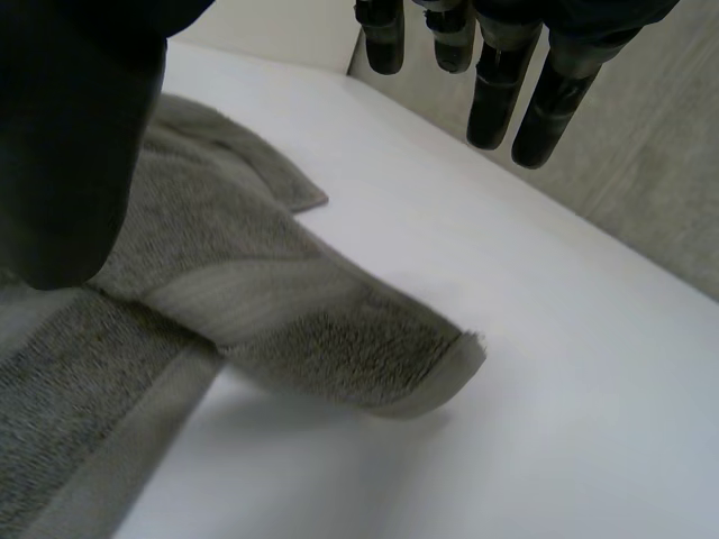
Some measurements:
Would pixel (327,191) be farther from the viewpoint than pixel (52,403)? yep
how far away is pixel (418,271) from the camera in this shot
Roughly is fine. about 34 cm
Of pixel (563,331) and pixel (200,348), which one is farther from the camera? pixel (563,331)
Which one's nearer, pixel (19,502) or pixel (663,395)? pixel (19,502)
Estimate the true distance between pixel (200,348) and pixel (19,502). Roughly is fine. about 8 cm
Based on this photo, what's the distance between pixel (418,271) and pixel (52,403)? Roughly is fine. about 25 cm
